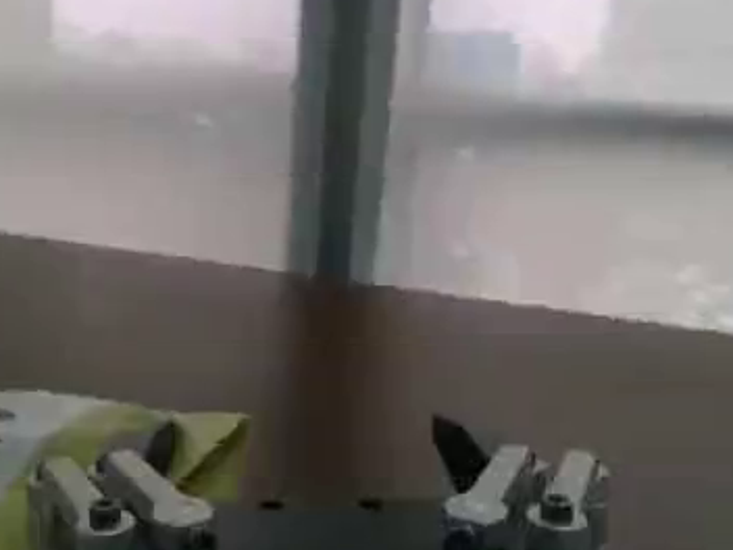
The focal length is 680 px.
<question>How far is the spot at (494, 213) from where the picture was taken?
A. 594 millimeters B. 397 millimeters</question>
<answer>A.</answer>
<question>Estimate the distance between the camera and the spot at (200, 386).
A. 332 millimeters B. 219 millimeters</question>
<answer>A.</answer>
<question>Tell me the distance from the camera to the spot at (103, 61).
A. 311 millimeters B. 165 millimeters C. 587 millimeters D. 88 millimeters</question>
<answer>C.</answer>
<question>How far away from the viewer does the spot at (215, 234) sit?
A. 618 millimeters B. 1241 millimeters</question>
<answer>A.</answer>
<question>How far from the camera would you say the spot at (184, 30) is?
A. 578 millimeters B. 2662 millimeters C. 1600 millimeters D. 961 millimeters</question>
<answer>A.</answer>
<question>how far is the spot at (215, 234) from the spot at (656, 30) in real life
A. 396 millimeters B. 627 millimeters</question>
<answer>A.</answer>
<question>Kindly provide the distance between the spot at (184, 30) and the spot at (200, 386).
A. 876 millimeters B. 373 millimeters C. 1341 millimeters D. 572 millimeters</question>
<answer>B.</answer>
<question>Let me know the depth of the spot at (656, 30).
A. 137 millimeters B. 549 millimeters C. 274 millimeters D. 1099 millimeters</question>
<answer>B.</answer>
